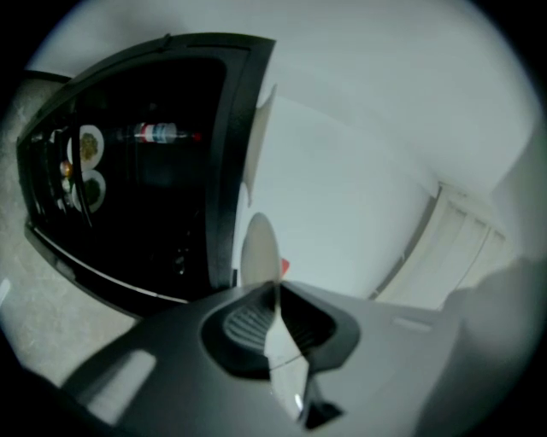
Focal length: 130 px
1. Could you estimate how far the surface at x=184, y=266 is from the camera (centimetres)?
20 cm.
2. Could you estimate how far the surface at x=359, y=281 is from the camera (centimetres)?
105 cm.
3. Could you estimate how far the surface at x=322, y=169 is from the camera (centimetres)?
52 cm.
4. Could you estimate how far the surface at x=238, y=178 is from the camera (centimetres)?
12 cm.
